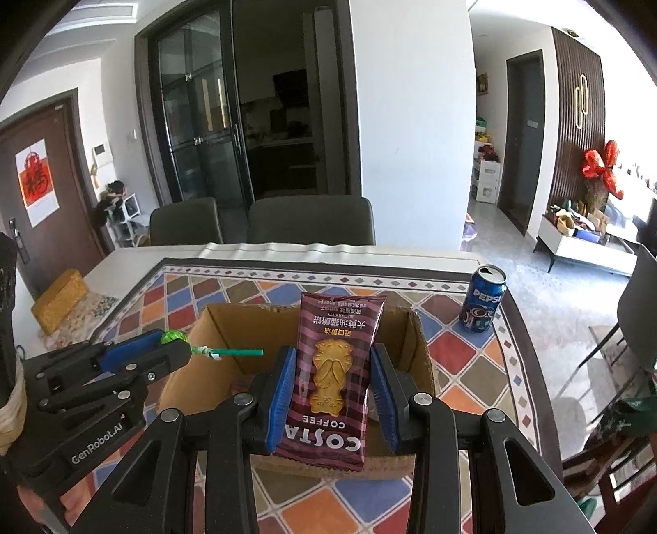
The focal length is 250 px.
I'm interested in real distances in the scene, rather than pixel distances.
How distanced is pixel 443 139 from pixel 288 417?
134.0cm

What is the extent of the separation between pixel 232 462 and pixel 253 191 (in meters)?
1.691

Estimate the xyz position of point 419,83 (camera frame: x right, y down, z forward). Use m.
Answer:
(0.416, -0.954, 0.876)

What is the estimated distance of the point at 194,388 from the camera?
0.736 feet

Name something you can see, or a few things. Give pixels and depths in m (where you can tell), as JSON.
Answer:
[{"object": "yellow box", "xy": [58, 300]}, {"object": "blue Pepsi can", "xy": [483, 304], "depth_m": 0.346}, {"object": "maroon Costa Coffee biscuit packet", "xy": [333, 370], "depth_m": 0.115}]

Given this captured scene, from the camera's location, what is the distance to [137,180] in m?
1.473

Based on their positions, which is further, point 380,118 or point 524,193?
point 524,193

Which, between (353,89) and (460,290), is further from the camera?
(353,89)

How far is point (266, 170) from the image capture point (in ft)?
10.340

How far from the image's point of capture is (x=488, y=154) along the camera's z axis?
2.575 meters

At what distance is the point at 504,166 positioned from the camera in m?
2.452

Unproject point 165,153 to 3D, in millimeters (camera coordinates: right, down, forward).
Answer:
(-1248, -967, 1410)

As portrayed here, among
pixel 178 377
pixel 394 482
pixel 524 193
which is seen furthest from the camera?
pixel 524 193

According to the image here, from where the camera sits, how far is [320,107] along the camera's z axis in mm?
1253

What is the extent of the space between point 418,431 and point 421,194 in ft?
4.457

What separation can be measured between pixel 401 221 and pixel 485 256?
1068 mm

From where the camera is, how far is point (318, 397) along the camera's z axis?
4.33 inches

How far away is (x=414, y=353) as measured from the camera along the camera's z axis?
0.233m
